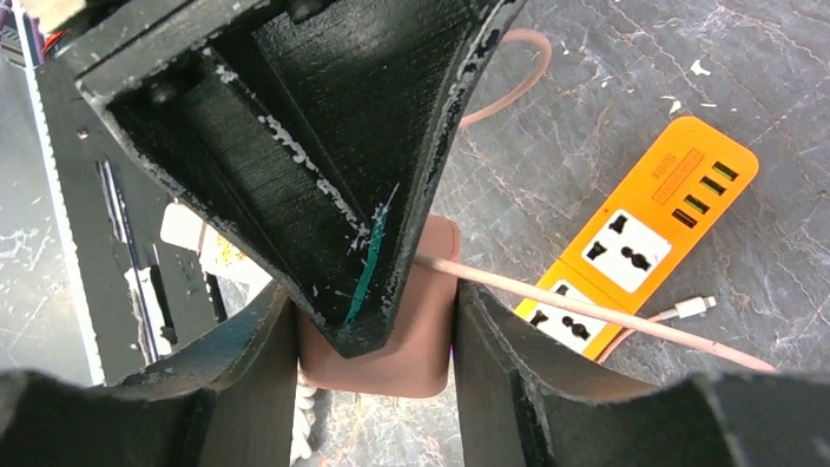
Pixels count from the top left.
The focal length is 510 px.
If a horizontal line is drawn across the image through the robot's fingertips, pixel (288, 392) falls below it.
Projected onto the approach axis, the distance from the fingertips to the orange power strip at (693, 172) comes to 10.8cm.
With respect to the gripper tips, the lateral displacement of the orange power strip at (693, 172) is 16.5cm right.
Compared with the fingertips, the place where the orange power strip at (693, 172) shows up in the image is higher.
